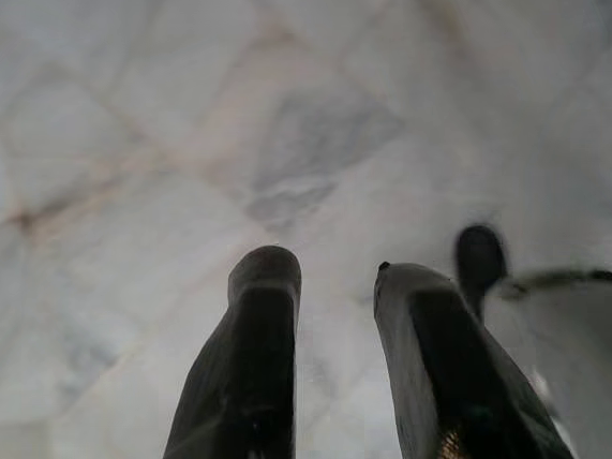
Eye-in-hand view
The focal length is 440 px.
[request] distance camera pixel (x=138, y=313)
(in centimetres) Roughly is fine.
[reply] It's about 65 cm away.
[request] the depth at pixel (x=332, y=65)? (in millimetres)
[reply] Depth: 635 mm.
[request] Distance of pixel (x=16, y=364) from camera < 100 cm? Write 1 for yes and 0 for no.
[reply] 1
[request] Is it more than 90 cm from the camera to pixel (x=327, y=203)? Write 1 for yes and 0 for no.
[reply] 0
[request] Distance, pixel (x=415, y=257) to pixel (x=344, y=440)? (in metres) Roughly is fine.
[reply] ~0.29 m
